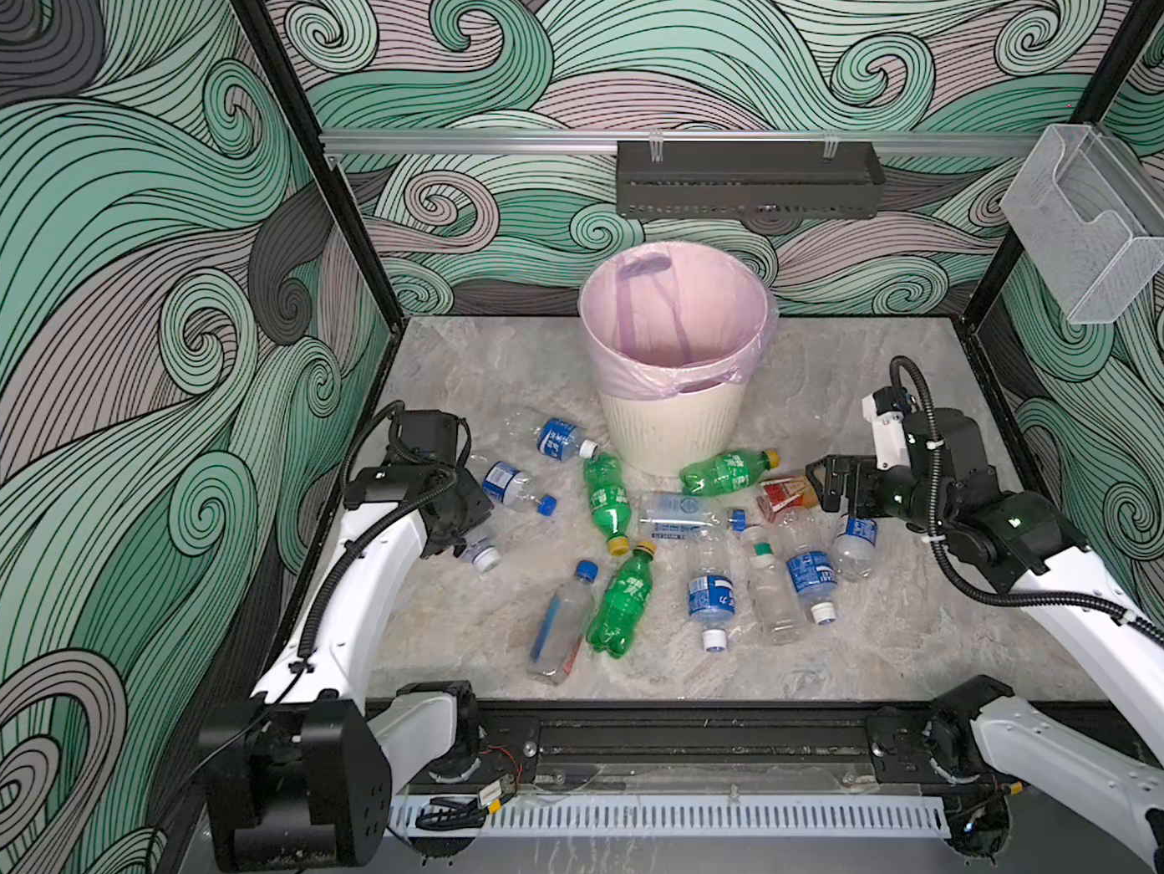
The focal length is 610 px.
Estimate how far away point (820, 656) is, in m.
0.82
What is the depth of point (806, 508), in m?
0.92
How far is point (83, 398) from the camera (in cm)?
59.7
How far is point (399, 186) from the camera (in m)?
1.05
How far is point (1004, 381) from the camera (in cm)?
117.9
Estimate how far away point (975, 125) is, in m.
0.96
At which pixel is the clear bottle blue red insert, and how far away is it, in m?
(557, 640), 0.835 m
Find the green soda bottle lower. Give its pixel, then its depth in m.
(626, 599), 0.814 m
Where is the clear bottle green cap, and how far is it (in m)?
(776, 607), 0.869 m
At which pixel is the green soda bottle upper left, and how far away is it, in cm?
(602, 469), 98.3 cm
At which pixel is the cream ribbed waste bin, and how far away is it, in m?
(658, 437), 0.905 m
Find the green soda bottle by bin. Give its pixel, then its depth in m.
(729, 470), 0.946 m
